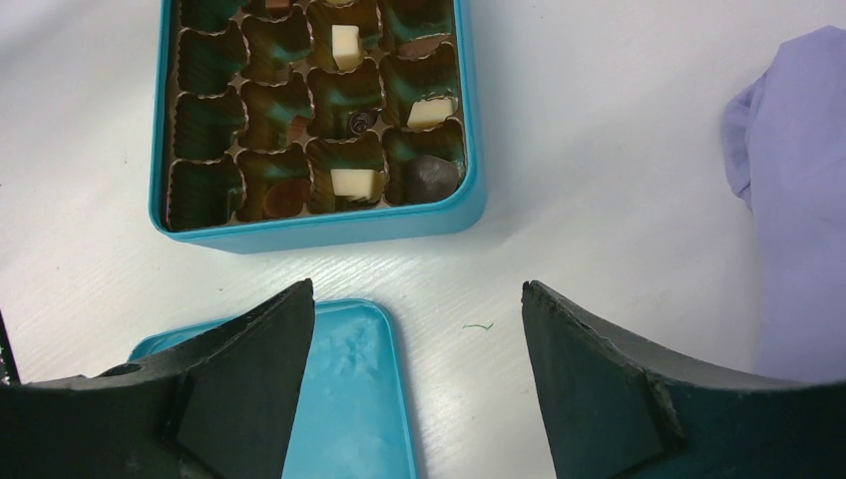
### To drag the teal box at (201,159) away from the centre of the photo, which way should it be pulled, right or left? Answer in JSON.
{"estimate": "left"}

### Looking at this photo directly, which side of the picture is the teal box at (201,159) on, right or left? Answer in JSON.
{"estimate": "left"}

